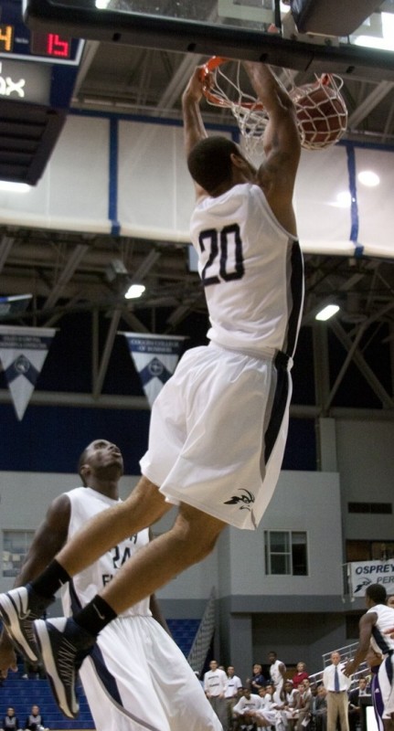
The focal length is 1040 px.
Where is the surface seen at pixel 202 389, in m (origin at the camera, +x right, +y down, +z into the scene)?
(0.02, 0.09, 3.71)

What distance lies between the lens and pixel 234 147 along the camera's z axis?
4047 mm

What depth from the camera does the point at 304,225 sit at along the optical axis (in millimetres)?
14250

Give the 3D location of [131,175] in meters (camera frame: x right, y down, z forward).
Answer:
(-0.90, -2.58, 14.17)

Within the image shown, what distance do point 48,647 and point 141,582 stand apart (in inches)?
14.4

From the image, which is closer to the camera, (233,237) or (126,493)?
(233,237)

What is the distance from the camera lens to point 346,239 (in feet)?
47.3

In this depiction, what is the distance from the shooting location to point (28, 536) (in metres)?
25.2

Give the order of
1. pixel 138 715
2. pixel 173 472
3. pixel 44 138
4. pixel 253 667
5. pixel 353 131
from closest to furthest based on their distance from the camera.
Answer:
pixel 173 472
pixel 138 715
pixel 44 138
pixel 353 131
pixel 253 667

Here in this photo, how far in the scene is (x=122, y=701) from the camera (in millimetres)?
4703

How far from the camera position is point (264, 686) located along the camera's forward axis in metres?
21.6

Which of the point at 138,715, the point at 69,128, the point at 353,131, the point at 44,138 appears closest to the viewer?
the point at 138,715

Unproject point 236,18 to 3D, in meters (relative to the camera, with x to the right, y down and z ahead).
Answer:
(0.16, -1.41, 4.23)

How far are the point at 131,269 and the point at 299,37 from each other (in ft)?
67.1

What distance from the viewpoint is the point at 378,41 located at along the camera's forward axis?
14.4 ft

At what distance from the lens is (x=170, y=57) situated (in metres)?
18.5

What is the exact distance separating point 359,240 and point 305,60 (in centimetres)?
1045

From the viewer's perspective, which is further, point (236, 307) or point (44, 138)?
point (44, 138)

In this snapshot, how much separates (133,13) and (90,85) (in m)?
16.2

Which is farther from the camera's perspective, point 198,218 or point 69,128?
point 69,128

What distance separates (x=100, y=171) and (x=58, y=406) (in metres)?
13.3

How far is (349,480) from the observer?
27.9 meters

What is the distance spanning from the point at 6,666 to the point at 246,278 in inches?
75.9
